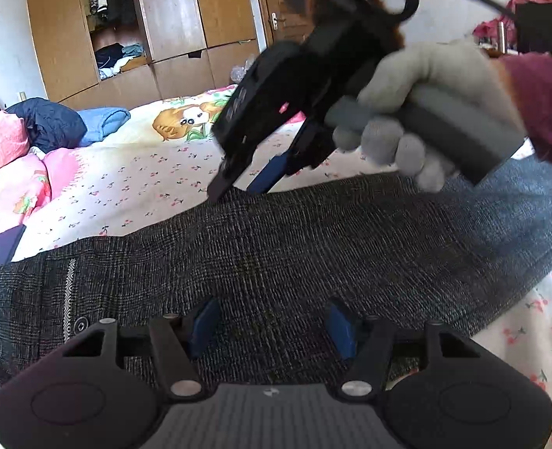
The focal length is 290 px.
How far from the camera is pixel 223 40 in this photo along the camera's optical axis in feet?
6.083

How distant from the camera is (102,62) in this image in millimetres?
1700

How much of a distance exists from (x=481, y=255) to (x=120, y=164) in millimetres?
504

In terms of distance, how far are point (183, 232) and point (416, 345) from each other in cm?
18.4

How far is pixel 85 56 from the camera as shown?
149.8cm

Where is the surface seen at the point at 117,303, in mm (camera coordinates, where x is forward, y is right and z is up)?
(167, -106, -52)

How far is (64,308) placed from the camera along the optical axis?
16.5 centimetres

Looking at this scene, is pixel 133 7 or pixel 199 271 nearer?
pixel 199 271

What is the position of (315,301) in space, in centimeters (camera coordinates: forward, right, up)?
(16.4, 2.4, -4.5)

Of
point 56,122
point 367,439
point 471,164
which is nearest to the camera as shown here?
point 367,439

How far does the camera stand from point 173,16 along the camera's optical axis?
158.0 centimetres

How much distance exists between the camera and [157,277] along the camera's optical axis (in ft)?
0.608

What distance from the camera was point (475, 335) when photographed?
137 mm

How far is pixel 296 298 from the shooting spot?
0.551 ft

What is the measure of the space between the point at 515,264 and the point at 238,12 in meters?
2.381

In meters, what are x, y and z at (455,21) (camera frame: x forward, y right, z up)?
(1.446, 1.359, 1.546)

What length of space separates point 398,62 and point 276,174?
141mm

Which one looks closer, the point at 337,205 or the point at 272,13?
the point at 337,205

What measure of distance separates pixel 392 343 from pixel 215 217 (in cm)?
17.3

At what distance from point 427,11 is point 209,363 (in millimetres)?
2693

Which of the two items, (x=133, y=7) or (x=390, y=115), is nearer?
(x=390, y=115)

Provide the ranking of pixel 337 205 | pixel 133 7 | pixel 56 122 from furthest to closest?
pixel 133 7 > pixel 56 122 > pixel 337 205

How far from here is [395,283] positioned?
17.0 cm
